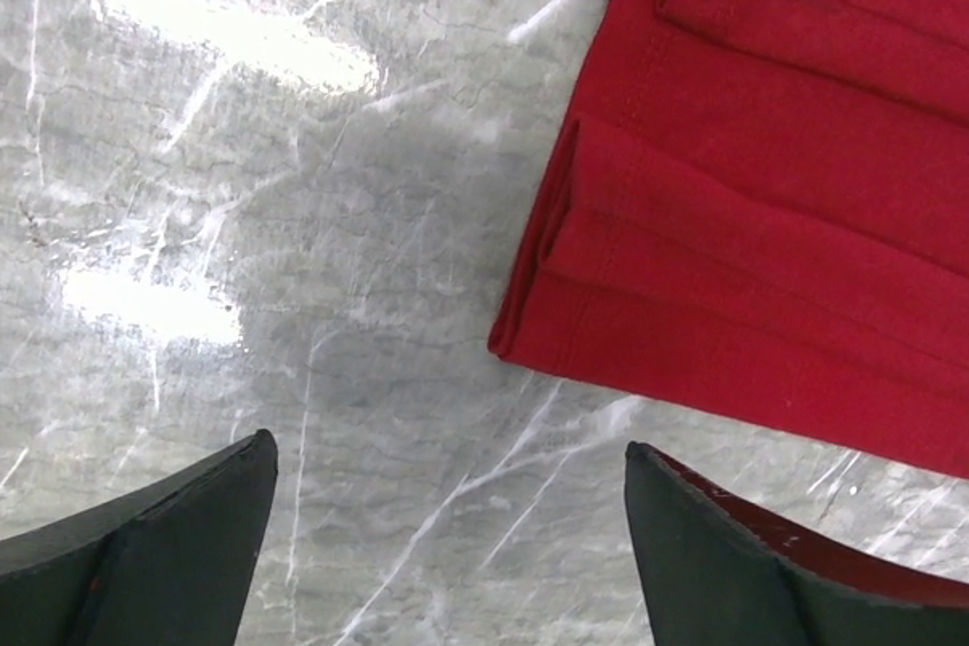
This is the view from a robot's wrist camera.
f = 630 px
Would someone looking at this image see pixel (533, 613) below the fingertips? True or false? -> true
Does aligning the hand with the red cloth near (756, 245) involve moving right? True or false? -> true
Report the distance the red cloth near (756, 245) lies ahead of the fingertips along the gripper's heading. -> about 83 millimeters
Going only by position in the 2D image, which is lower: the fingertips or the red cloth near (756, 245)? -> the fingertips
